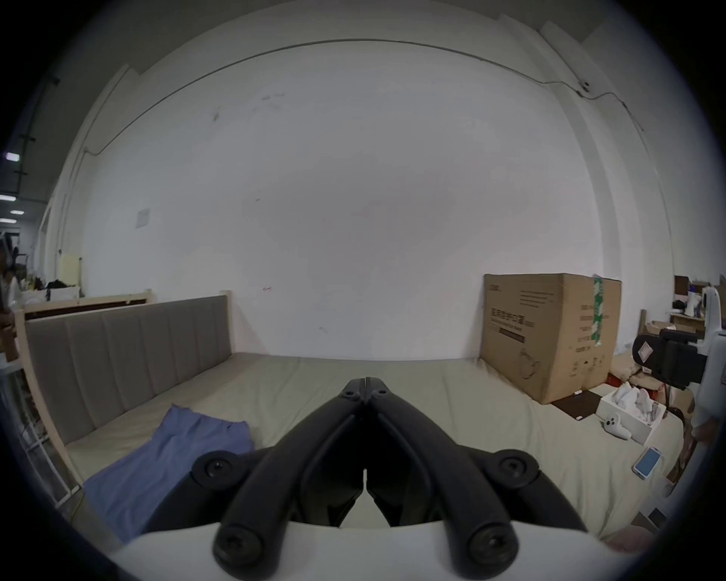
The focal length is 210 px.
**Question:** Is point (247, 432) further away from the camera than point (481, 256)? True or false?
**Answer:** False.

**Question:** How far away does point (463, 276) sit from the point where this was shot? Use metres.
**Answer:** 1.128 meters.

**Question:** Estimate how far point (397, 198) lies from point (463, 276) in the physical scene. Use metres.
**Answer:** 0.572 meters.

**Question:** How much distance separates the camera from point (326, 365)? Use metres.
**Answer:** 1.058 meters.

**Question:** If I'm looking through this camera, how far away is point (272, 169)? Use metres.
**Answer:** 1.114 meters.

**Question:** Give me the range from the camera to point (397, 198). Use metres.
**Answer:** 1.113 meters.

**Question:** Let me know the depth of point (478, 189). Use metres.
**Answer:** 1.093 meters.

